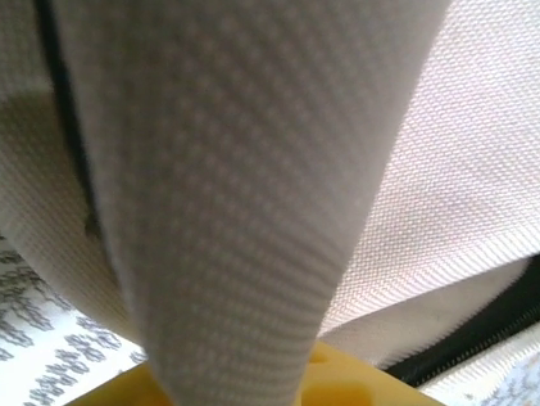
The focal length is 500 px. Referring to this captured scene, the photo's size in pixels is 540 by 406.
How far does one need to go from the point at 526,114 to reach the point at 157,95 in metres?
0.080

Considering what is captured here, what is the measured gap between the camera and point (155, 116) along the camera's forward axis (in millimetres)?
39

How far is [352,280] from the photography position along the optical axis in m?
0.095

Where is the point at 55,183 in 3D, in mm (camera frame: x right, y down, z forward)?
(-28, -3, 63)

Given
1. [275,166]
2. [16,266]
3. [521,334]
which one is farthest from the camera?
[521,334]

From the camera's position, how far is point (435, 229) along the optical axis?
0.312 feet

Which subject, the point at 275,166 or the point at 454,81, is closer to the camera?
the point at 275,166

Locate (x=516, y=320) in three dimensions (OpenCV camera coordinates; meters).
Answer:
(0.059, 0.028, 0.125)

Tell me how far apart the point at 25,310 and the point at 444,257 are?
0.080 meters

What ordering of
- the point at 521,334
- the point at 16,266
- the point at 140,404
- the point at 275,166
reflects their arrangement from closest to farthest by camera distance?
the point at 275,166
the point at 140,404
the point at 16,266
the point at 521,334

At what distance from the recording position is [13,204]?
0.064 m

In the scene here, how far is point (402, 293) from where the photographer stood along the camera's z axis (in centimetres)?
9.9

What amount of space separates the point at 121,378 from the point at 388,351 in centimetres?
6.5

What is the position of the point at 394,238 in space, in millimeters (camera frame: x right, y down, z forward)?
(23, 6, 95)

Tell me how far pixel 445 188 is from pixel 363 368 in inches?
1.46

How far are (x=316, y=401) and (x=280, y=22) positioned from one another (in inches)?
2.14

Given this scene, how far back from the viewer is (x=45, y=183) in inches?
2.46

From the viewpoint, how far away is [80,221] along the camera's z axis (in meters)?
0.066

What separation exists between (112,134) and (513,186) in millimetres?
83

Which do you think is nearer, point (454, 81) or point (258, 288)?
point (258, 288)

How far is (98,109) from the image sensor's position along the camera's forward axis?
38 millimetres

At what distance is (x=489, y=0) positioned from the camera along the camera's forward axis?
8.3 cm

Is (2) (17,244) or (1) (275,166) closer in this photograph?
(1) (275,166)
